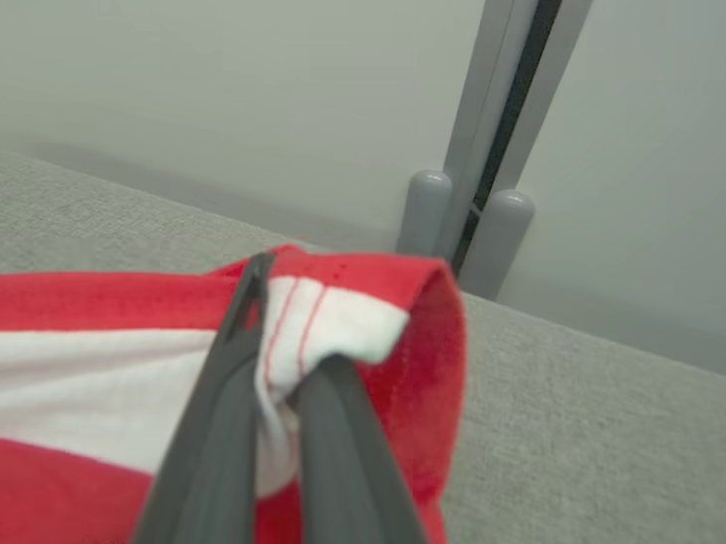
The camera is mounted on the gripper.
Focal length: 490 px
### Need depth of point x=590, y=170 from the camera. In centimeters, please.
I'd estimate 39.8 centimeters.

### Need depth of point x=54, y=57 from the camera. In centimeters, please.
I'd estimate 46.4 centimeters.

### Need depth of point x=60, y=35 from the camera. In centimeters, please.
I'd estimate 44.1 centimeters.

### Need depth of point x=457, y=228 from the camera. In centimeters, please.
I'd estimate 47.1 centimeters.

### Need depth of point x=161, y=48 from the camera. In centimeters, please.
I'd estimate 42.0 centimeters.

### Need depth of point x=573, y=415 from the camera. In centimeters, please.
I'd estimate 18.3 centimeters.

